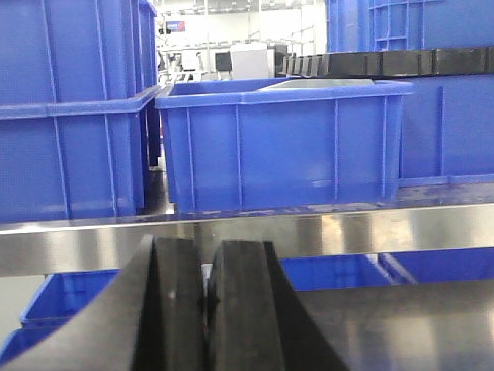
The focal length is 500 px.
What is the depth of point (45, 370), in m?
0.064
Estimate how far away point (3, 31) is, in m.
0.634
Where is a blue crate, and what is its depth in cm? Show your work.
Location: (243, 149)
Edges: (165, 148), (398, 138)
Size in pixels = √((398 - 165)² + (148 - 138)²) = 233 px
Real size ≈ 32.1 cm
Depth = focal length × real size / size in pixels = 500 × 32.1 / 233 = 68.9 cm
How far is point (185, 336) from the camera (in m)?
0.086
